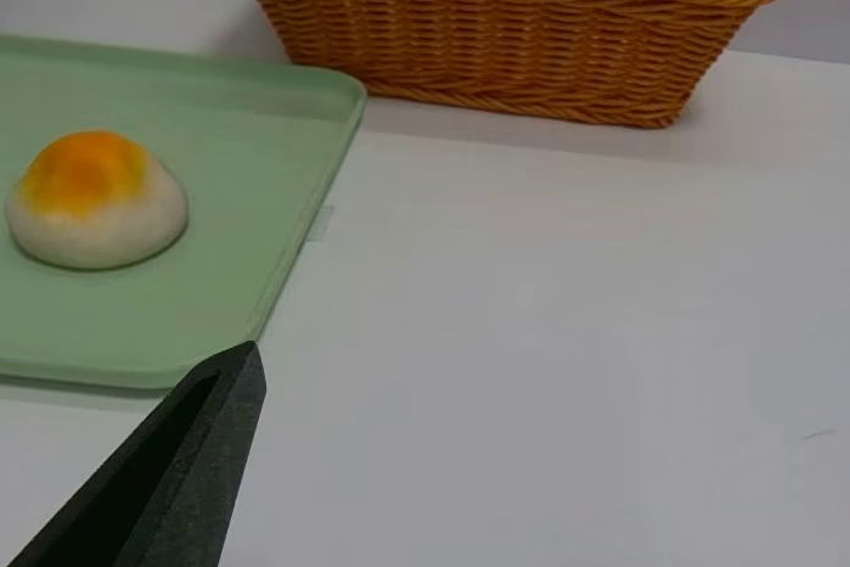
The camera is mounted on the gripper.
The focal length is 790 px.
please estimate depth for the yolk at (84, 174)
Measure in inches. Somewhere near 11.3 in.
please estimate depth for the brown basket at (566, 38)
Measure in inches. Somewhere near 15.9 in.
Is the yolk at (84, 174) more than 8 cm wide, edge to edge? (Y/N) N
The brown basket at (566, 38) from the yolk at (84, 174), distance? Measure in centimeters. approx 24.4 cm
